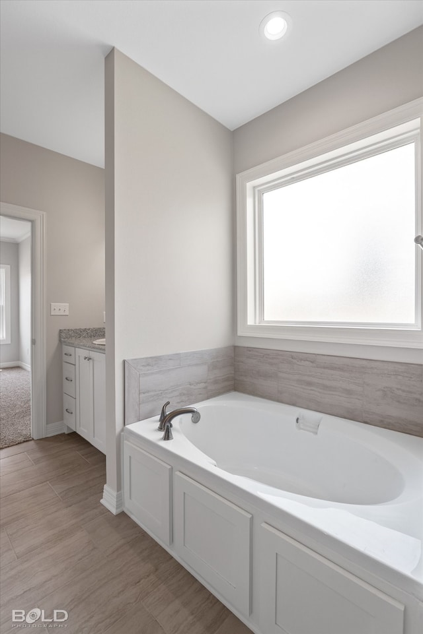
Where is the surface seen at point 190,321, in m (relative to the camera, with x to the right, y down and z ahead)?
(-0.16, 0.03, 2.14)

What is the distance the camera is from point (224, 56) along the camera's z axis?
1755 millimetres

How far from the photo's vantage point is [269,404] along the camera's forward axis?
2.11 meters

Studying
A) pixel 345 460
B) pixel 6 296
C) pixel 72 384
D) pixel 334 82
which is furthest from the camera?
pixel 6 296

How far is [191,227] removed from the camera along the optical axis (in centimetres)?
213

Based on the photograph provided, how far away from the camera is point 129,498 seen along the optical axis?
1.69m

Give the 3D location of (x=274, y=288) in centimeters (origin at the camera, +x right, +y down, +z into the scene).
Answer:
(51, -23, 238)

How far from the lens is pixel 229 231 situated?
2.47 m

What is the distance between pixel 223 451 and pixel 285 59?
248 cm

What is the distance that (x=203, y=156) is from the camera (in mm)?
2244

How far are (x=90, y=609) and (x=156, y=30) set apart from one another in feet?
8.97

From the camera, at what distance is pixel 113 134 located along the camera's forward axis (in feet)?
5.51

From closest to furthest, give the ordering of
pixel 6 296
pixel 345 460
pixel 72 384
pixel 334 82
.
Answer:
1. pixel 345 460
2. pixel 334 82
3. pixel 72 384
4. pixel 6 296

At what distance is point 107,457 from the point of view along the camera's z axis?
1.80 meters

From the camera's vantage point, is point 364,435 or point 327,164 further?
point 327,164

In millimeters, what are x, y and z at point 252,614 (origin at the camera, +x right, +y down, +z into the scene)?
(148, 1086, 1077)

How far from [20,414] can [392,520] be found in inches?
141

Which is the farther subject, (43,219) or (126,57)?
(43,219)

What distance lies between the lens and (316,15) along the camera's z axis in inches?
59.4

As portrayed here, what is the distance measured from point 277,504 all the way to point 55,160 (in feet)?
10.7

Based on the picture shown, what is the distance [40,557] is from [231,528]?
100 centimetres

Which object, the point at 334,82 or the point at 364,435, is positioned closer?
the point at 364,435

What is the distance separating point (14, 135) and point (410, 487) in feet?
11.7
